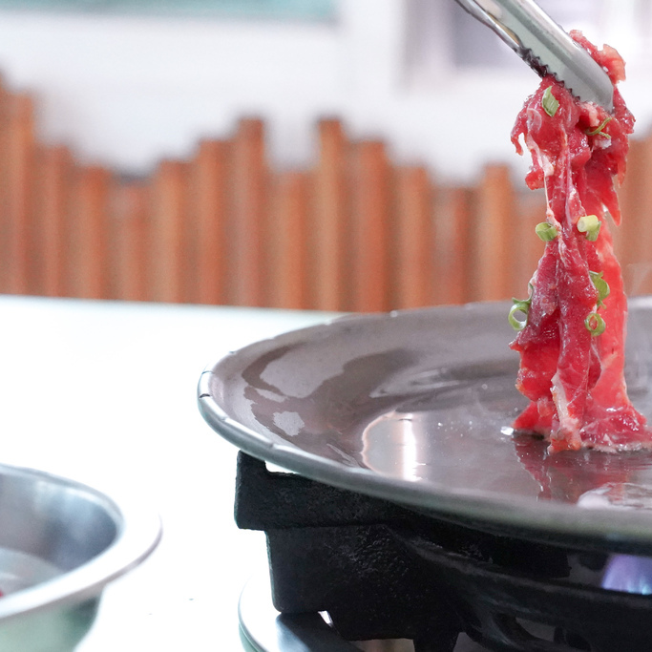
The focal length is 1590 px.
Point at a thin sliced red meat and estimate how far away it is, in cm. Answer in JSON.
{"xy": [568, 267], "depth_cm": 67.2}
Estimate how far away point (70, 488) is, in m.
0.580
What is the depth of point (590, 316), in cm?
66.5
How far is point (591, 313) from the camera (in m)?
0.668
